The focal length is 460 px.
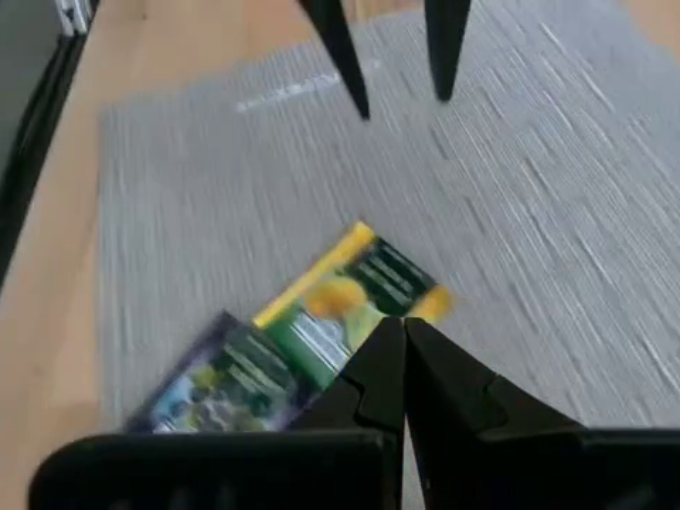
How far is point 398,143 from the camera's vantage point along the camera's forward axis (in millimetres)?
273

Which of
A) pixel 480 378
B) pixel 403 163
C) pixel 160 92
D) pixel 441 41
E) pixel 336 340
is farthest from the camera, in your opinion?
pixel 160 92

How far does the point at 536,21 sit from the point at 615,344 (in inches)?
8.83

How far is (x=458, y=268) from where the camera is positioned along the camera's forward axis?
8.94 inches

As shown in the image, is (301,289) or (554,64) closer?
(301,289)

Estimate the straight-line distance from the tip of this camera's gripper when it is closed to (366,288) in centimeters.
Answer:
12.2

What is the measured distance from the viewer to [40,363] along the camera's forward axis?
9.76 inches

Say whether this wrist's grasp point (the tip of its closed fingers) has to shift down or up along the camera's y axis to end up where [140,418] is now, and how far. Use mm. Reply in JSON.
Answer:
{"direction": "down", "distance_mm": 59}

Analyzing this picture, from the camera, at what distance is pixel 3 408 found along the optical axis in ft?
0.79

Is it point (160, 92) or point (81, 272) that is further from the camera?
point (160, 92)

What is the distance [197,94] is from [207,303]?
16.6 centimetres

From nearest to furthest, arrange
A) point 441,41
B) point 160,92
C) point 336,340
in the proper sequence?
point 441,41 < point 336,340 < point 160,92

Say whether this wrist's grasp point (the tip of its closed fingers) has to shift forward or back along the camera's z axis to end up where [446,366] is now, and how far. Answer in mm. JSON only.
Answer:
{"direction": "back", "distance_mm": 32}

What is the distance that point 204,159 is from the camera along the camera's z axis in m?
0.30

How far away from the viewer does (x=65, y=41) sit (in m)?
0.39

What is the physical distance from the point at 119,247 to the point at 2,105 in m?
0.19

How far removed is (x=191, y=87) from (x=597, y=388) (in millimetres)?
316

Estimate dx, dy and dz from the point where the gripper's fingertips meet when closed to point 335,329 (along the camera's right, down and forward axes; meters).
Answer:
(-0.017, 0.017, 0.115)

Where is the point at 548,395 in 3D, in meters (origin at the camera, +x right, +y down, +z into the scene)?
(0.089, 0.060, 0.190)

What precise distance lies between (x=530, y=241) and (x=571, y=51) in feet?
0.47

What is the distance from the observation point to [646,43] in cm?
27.5

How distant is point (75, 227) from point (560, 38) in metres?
0.33

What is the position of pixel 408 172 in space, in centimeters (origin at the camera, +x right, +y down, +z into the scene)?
(4.0, -4.7, 26.2)

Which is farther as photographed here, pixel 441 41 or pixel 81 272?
pixel 81 272

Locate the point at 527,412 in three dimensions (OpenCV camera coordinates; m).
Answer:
(0.025, 0.021, 0.060)

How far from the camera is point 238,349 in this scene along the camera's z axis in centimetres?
22.7

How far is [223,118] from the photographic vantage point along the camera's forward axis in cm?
31.2
